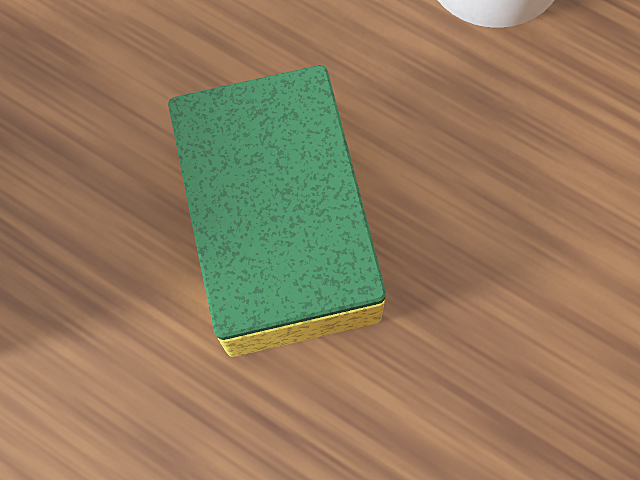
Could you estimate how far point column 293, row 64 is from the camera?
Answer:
Around 38.3 cm.
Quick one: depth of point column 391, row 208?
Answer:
36.3 cm or so.
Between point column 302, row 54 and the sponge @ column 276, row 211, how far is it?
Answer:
Just about 9.0 cm.
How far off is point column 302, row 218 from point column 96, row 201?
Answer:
It comes to 9.3 cm.
